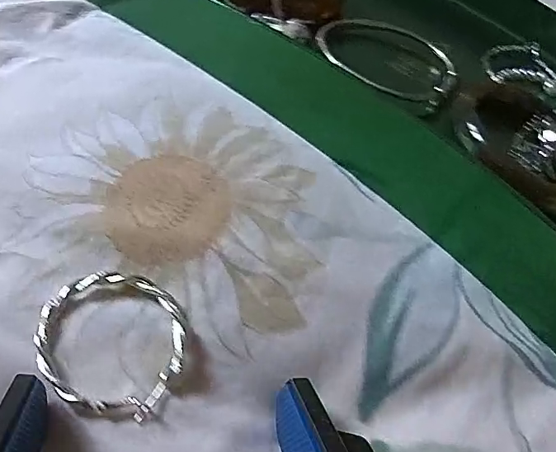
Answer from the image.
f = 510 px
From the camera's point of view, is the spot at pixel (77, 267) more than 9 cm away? Yep
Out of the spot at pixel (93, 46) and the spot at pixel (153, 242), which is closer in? spot at pixel (153, 242)
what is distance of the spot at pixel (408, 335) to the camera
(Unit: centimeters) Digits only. 13.5
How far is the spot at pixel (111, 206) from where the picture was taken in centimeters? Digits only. 14.4
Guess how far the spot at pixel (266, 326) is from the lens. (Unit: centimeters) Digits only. 12.8
